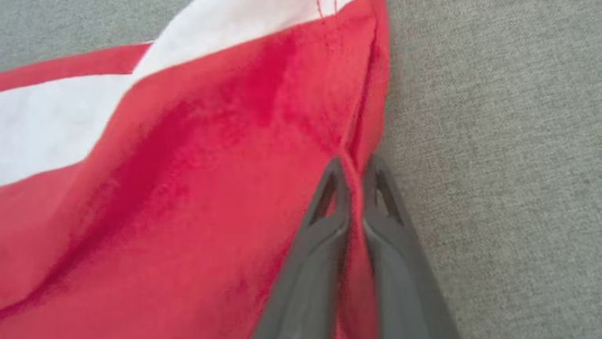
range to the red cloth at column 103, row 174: 0.136 m
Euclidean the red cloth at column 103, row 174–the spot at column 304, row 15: 0.084 m
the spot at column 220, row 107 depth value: 0.132 m
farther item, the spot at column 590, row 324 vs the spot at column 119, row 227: the spot at column 119, row 227
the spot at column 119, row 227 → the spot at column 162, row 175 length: 0.025 m
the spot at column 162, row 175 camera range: 0.147 m
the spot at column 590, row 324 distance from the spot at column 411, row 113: 0.084 m
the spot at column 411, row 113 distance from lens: 0.130 m
